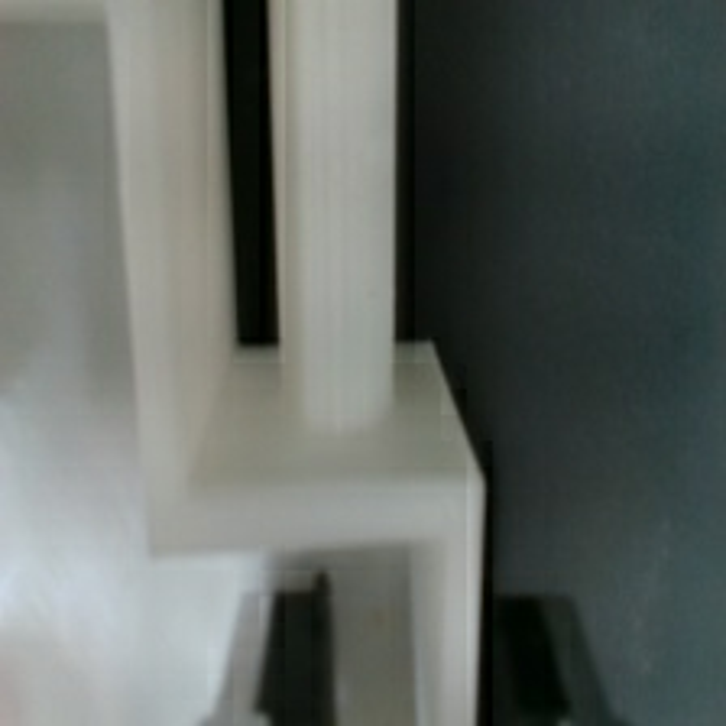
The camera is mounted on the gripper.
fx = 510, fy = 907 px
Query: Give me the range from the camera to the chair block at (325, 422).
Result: 6.2 centimeters
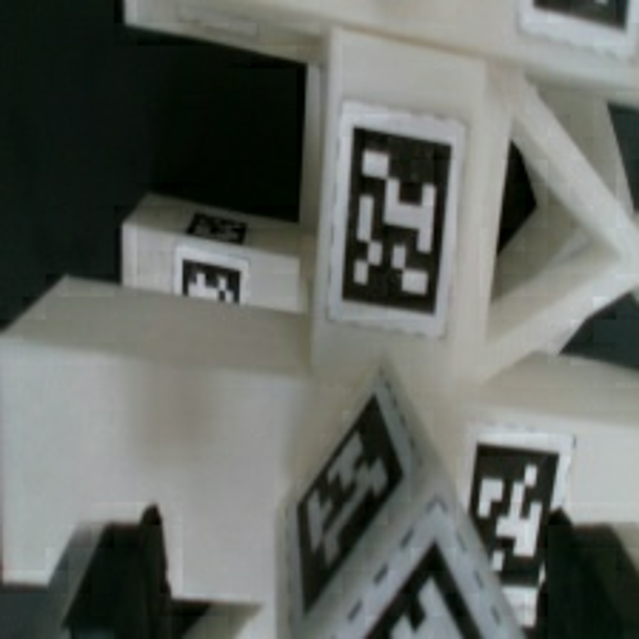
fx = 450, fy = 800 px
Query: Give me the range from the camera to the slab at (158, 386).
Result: 8.9 centimeters
